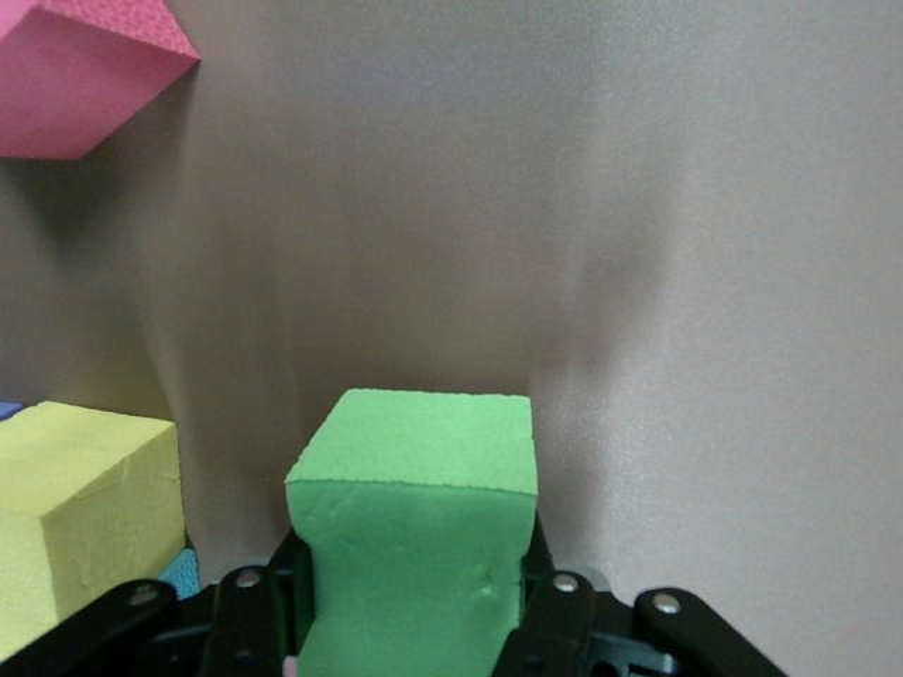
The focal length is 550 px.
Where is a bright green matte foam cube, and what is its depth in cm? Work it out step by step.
Location: (412, 487)
Edge pixels: (299, 533), (531, 533)
Span in the image = 531 - 299 = 232 px
Physical span ≈ 5.7 cm
Distance from the camera = focal length * physical span / span in the image = 550 * 5.7 / 232 = 13.5 cm
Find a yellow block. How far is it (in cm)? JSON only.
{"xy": [92, 521], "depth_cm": 17.8}
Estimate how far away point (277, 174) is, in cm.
17.9
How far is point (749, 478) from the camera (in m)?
0.19
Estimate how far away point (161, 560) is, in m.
0.22
